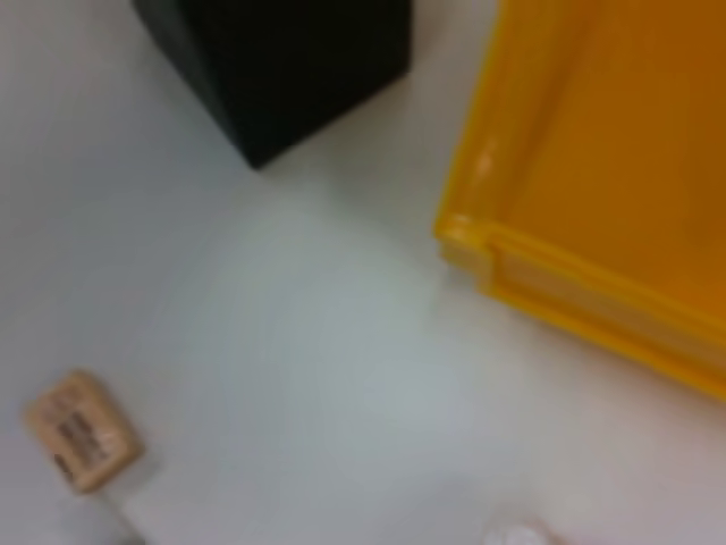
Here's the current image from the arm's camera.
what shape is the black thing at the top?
It looks like a box with flat sides and sharp corners.

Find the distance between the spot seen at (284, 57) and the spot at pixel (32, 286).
11.7 centimetres.

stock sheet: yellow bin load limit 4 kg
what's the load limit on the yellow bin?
4 kg

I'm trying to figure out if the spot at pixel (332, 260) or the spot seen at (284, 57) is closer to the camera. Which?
The spot seen at (284, 57).

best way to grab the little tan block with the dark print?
Gentle pinch across opposite sides

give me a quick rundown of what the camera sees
A pale surface with a yellow open bin at the upper right and a black boxy object at the top. A small tan block with dark markings sits at the lower left, and something whitish is cut off at the bottom edge. The picture is fairly blurry.

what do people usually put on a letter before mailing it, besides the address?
A postage stamp

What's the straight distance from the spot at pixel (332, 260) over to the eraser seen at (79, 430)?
9.6 centimetres.

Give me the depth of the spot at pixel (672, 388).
22.4 centimetres.

